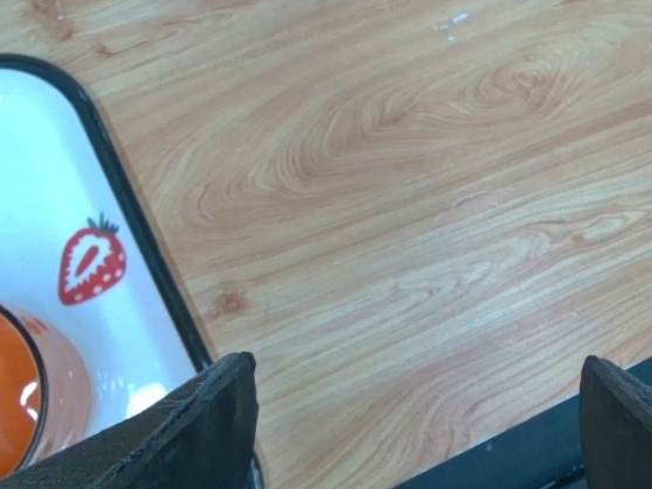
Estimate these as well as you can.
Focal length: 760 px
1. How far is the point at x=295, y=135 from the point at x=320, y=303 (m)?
Around 0.087 m.
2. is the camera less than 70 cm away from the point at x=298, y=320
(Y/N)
Y.
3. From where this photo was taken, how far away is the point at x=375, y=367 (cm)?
Around 37.7 cm.
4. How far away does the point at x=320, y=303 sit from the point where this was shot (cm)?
Around 38.1 cm.
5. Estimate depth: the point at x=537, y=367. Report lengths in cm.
Around 38.2 cm.
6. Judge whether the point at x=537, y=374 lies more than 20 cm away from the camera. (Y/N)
Y.
